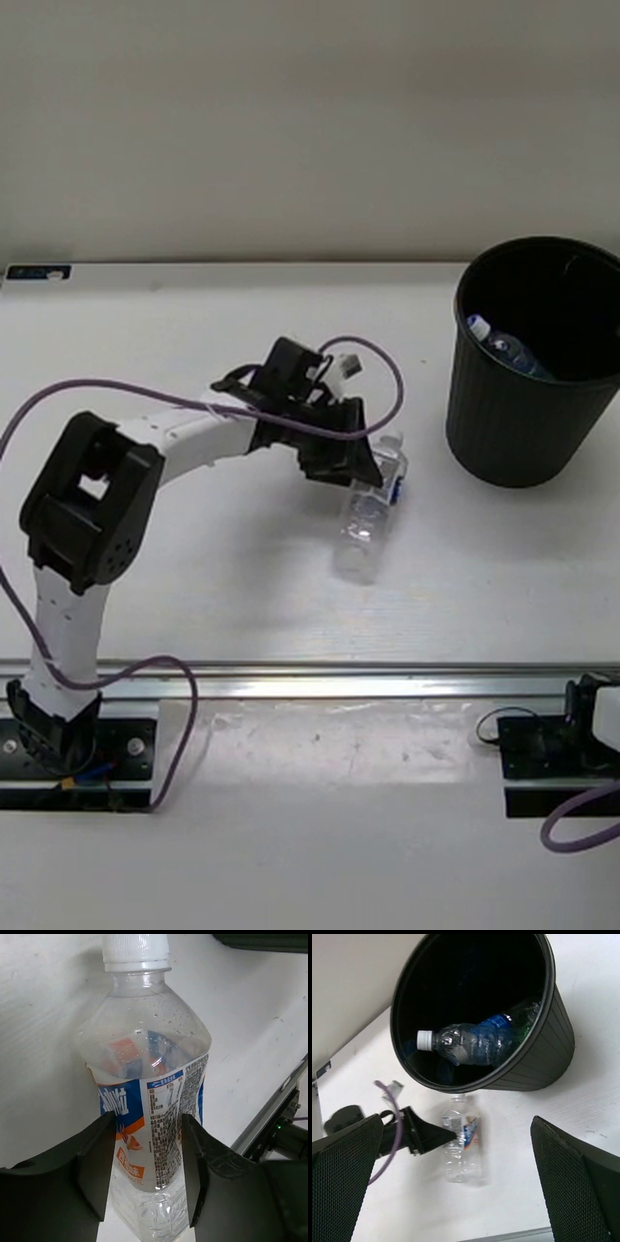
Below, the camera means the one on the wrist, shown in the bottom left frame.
Next, the distance between point x=59, y=1052 and the bottle at pixel x=143, y=1049. I need it in mm.
61 millimeters

Next, the distance between point x=90, y=1080 and point x=281, y=995. I need it in mm.
280 millimeters

Next, the distance between point x=180, y=1156 and point x=81, y=1163. I need it in mm.
91 millimeters

Next, the distance between point x=207, y=1108 and point x=84, y=1015. I need it in mm.
183 millimeters

Point x=59, y=1052 is how far from the camera, in mm?
150 millimeters

